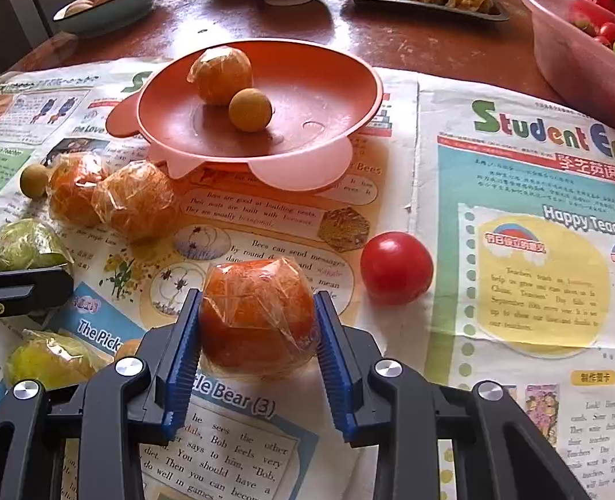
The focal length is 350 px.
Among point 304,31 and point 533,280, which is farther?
point 304,31

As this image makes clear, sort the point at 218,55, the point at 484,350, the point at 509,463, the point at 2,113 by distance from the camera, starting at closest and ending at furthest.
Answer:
the point at 509,463 → the point at 484,350 → the point at 218,55 → the point at 2,113

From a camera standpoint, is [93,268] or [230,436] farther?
[93,268]

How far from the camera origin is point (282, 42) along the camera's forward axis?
0.224 m

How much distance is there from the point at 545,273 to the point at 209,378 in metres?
0.158

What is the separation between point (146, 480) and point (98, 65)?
360mm

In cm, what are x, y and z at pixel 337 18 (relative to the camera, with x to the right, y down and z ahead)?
(4.0, -23.9, 31.0)

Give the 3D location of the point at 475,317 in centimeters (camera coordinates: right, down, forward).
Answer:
(7.1, 3.0, 13.5)

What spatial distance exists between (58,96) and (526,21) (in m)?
0.571

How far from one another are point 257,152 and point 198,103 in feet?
0.237

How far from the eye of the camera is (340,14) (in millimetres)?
317

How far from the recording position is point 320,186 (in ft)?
0.470

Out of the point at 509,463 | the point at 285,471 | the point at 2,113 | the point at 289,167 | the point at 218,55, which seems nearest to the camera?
the point at 509,463

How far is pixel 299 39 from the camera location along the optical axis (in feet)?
0.928

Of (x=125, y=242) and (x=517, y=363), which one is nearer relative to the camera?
(x=517, y=363)

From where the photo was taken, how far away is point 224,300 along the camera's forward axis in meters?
0.100

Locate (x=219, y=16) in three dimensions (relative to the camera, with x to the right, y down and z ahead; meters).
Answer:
(-0.096, -0.274, 0.339)

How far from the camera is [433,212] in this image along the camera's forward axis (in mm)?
165

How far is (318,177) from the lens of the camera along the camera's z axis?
0.146 meters

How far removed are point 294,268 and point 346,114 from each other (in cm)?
12.3

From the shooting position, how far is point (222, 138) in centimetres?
19.9

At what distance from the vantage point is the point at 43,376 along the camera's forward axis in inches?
3.47
